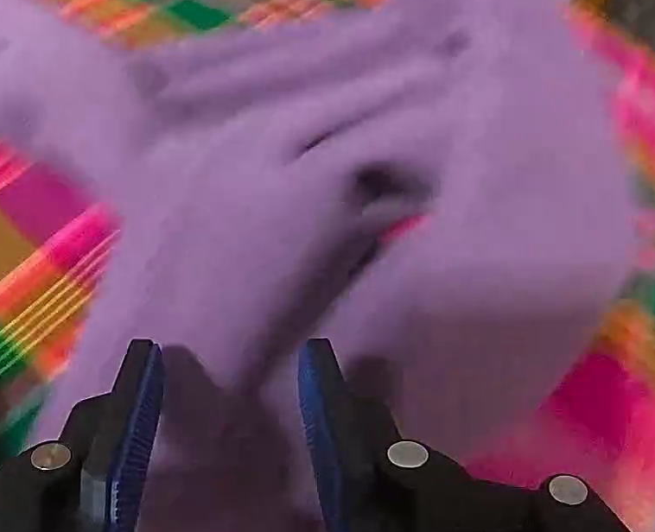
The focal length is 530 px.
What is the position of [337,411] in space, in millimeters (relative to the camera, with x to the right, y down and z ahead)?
(2, 25, 91)

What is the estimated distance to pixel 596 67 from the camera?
1.079 ft

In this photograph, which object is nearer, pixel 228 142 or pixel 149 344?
pixel 149 344

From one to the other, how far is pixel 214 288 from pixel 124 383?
5.3 centimetres

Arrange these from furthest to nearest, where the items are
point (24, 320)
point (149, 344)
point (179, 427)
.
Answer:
point (24, 320) > point (179, 427) > point (149, 344)

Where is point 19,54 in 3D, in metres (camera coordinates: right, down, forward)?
(-0.124, -0.086, 0.180)

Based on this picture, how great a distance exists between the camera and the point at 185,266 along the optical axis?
0.146 metres

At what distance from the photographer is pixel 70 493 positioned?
6.9cm

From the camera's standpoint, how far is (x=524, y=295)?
0.146m

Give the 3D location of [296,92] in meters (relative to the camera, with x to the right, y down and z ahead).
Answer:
(-0.011, -0.065, 0.195)

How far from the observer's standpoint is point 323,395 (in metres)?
0.096

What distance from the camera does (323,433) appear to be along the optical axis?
0.089m

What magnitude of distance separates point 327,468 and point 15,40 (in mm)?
210

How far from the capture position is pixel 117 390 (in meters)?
0.090

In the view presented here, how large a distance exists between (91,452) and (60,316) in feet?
0.317

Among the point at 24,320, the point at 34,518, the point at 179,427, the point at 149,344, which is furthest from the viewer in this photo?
the point at 24,320

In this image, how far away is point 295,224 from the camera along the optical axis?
0.498 feet

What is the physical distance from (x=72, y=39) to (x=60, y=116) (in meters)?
0.038

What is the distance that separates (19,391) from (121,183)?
7.8cm

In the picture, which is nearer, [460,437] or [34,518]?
[34,518]

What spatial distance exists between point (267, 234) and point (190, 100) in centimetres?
7.2

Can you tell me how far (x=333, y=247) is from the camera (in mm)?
154
